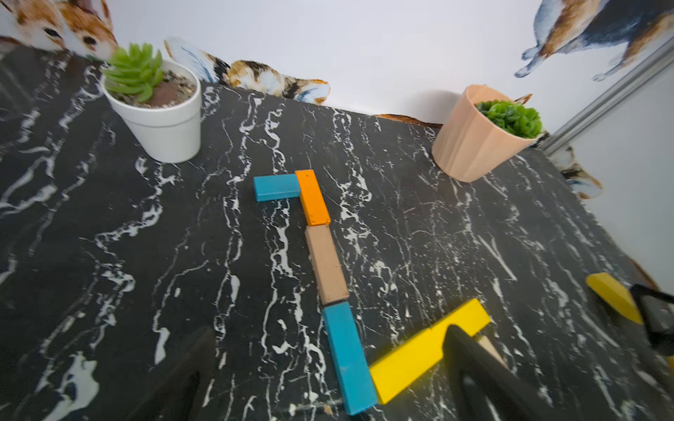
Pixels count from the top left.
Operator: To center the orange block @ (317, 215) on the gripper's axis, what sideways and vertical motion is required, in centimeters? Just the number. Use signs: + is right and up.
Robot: -1.7, -6.7
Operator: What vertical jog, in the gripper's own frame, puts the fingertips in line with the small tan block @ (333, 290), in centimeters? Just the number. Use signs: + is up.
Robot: -11.4
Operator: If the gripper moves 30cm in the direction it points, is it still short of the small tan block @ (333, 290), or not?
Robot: No
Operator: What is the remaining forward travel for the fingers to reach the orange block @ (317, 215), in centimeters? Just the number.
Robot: 21.5
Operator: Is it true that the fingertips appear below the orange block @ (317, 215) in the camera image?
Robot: Yes
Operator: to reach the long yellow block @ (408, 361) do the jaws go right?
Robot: Yes
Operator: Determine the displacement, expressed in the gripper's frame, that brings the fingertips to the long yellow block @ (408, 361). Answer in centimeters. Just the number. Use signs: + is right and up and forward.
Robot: 8.2, -16.1, 8.9
